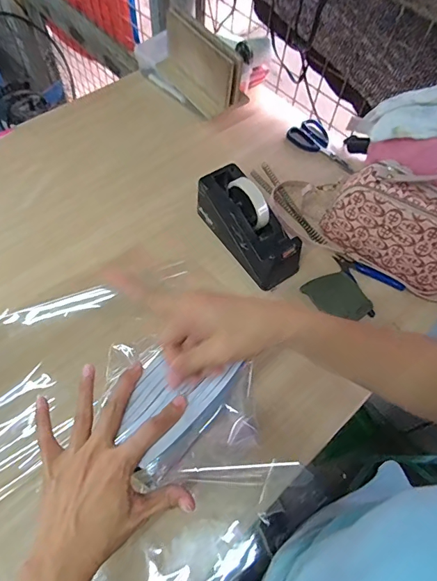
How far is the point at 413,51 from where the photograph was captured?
0.723 metres

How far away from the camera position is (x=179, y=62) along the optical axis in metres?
0.856

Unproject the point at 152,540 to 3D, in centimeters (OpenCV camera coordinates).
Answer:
(-8.1, 30.7, 52.3)

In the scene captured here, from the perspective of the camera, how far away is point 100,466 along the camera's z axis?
0.347m

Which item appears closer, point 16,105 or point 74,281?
point 74,281

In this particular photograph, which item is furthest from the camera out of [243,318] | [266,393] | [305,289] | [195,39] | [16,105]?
[16,105]

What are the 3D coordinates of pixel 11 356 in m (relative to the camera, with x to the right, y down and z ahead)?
(-0.310, 0.098, 0.622)

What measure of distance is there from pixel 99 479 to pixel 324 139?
0.817 m

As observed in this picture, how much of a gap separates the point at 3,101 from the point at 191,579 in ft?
3.678

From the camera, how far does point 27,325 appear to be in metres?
0.642

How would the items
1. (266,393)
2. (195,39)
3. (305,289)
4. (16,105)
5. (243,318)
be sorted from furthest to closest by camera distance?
(16,105) → (195,39) → (305,289) → (266,393) → (243,318)

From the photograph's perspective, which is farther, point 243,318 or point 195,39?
point 195,39

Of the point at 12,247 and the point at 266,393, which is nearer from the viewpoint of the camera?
the point at 266,393

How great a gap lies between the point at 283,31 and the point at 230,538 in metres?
0.976

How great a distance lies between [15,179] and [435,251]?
744mm

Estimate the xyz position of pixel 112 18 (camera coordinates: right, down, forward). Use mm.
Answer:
(-349, -898, 1315)

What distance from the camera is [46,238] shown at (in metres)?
0.740

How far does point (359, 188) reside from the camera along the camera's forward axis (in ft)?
2.061

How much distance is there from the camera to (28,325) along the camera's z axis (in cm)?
64.1

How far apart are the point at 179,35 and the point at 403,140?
47.7 centimetres

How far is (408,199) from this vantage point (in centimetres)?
61.6

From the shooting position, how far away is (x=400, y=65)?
2.477 ft

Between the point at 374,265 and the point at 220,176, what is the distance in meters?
0.310
